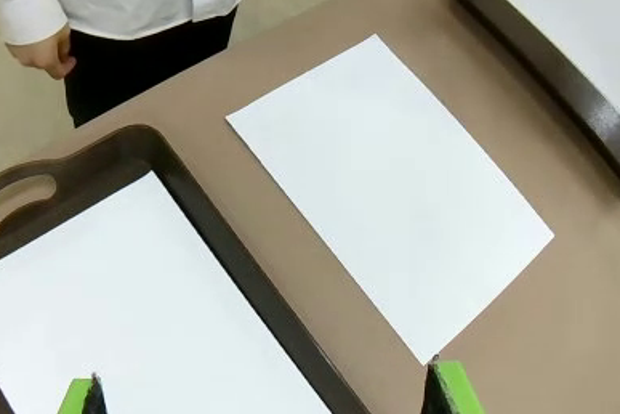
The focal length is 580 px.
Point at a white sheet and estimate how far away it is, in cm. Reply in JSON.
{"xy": [404, 196], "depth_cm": 54.3}
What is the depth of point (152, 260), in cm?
49.0
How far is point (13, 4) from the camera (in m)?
0.57
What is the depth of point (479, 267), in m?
0.52
